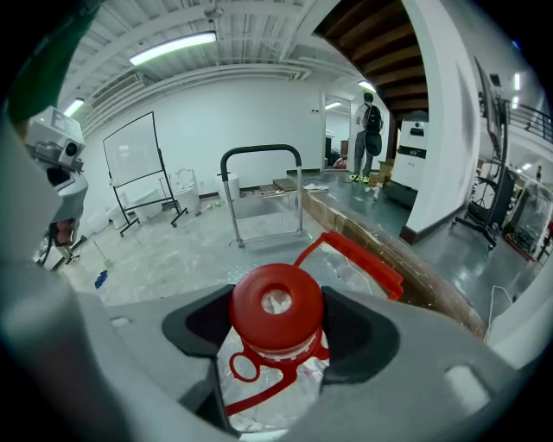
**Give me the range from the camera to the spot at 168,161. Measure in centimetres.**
214.9

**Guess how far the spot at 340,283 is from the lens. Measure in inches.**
24.7

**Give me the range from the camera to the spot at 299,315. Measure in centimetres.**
6.6

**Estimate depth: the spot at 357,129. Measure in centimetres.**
245.3

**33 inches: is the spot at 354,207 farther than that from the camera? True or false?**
true

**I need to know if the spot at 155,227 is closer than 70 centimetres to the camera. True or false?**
false

